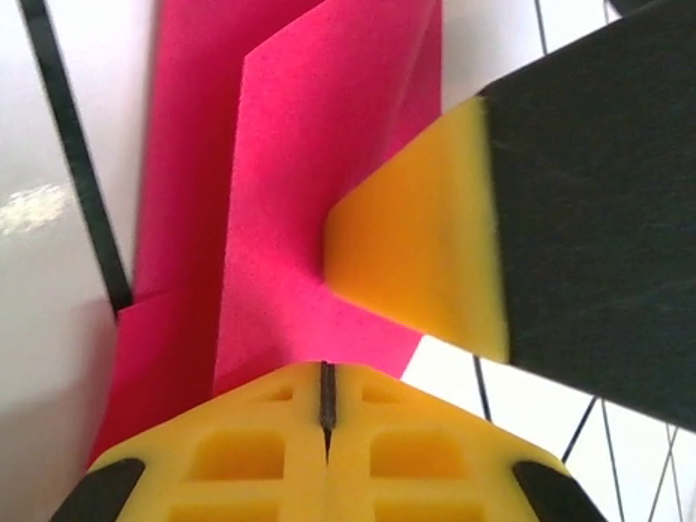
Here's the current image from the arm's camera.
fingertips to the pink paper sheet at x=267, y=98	5.0 cm
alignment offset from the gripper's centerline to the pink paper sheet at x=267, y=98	1.1 cm to the left, then 3.8 cm up
